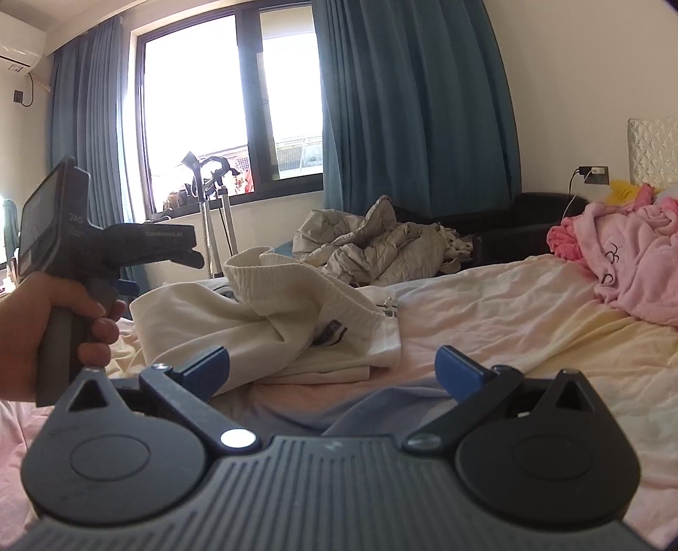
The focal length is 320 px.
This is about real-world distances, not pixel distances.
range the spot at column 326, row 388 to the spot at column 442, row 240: 3 ft.
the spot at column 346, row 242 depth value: 4 ft.
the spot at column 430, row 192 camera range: 6 ft.
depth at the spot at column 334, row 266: 4 ft.
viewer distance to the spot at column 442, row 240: 4 ft.
